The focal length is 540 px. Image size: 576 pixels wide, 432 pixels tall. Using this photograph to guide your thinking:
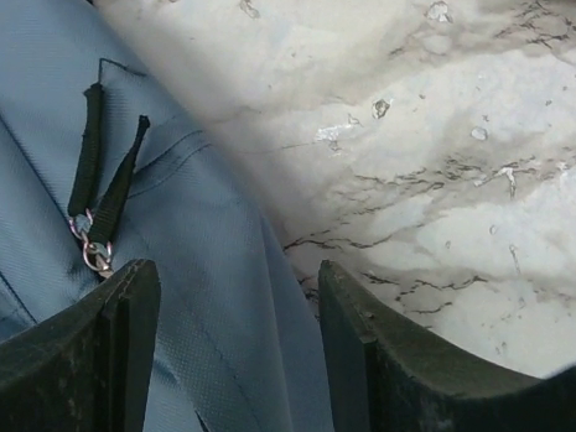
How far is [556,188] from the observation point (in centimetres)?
21.5

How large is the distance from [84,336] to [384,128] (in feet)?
0.567

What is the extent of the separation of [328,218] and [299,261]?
2.4 centimetres

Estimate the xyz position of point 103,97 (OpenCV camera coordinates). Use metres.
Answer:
(-0.068, -0.044, 0.193)

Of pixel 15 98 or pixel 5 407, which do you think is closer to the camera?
pixel 5 407

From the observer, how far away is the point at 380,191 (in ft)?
0.772

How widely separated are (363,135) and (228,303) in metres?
0.100

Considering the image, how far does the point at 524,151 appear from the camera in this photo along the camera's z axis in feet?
0.714

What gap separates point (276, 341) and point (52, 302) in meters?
0.077

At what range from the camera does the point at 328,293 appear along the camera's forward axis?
0.121 m

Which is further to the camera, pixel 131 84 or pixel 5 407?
pixel 131 84

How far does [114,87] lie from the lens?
19.3cm

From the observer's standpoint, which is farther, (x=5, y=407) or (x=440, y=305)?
(x=440, y=305)

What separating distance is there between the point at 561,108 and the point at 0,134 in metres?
0.214

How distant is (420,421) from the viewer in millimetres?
55

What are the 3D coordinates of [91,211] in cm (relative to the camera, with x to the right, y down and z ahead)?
(-6.9, -0.2, 18.4)

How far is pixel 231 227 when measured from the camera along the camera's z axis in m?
0.189

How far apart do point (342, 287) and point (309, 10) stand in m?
0.165

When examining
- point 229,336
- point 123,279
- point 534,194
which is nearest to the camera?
point 123,279

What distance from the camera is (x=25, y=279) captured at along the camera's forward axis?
0.178m

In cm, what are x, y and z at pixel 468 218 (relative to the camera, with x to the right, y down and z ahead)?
(7.4, 0.1, 22.5)

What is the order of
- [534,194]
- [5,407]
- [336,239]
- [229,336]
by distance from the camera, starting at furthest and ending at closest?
[336,239] → [534,194] → [229,336] → [5,407]

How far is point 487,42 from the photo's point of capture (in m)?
0.219
